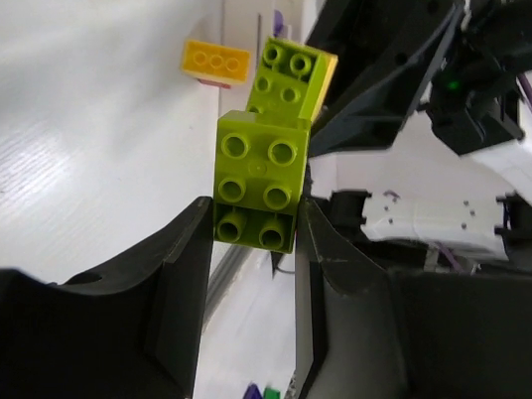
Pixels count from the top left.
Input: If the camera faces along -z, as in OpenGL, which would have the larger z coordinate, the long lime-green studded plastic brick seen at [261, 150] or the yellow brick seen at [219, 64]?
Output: the long lime-green studded plastic brick
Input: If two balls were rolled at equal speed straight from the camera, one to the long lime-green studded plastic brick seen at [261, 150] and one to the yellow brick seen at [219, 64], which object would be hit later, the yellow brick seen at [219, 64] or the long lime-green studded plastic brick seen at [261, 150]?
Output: the yellow brick
